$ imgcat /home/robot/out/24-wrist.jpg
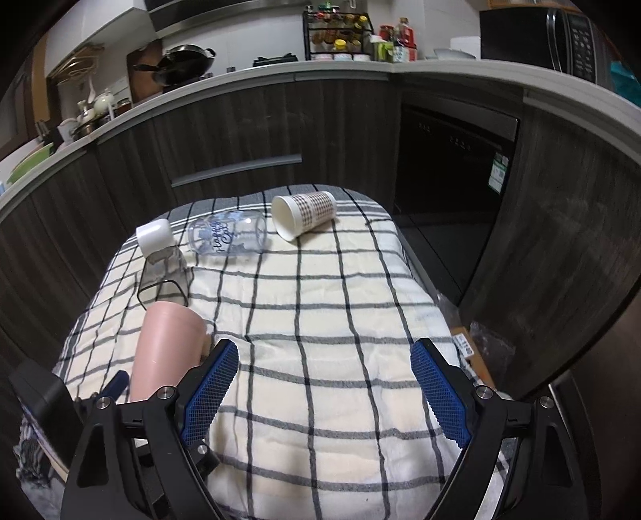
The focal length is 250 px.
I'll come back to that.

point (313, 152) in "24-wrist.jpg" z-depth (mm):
918
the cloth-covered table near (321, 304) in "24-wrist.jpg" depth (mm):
300
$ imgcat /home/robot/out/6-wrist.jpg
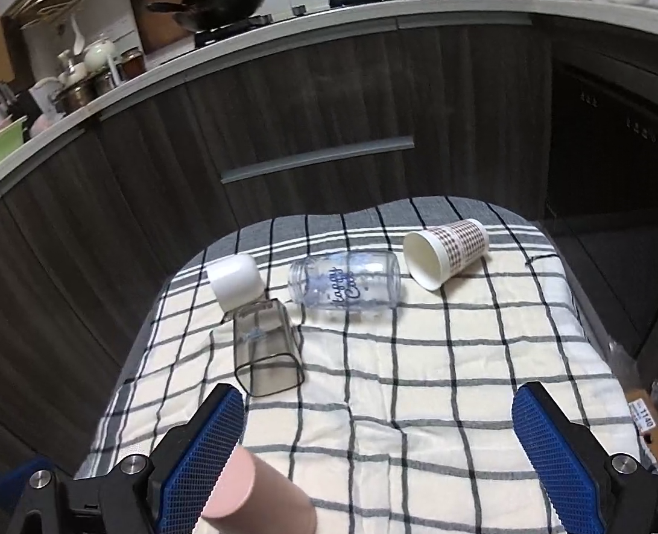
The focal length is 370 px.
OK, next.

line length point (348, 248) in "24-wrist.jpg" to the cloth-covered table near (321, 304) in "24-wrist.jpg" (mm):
117
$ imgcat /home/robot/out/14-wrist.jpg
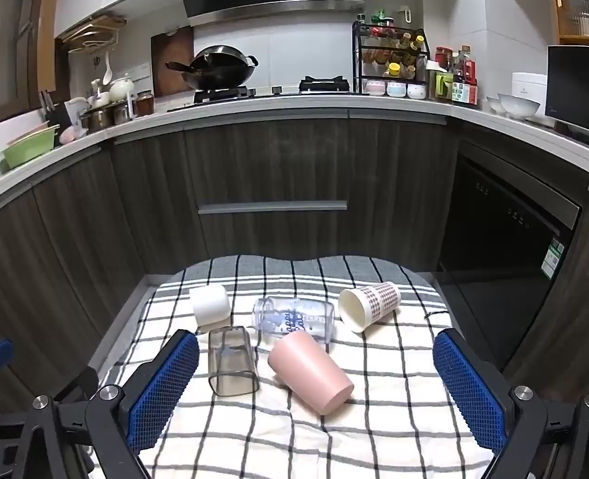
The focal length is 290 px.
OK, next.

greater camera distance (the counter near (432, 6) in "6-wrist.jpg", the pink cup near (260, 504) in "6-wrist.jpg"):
counter
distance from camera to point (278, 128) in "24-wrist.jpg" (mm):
829
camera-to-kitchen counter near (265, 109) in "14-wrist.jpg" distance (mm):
894
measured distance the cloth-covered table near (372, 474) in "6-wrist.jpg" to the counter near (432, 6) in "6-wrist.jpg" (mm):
967
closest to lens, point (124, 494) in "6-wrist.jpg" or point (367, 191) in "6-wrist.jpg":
point (124, 494) in "6-wrist.jpg"
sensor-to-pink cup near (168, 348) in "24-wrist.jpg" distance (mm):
192
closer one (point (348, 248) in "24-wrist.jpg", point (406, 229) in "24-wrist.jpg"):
point (348, 248) in "24-wrist.jpg"
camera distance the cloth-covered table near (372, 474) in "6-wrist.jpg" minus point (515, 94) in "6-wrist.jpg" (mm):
-575
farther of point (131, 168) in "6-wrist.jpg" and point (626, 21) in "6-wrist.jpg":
point (131, 168) in "6-wrist.jpg"
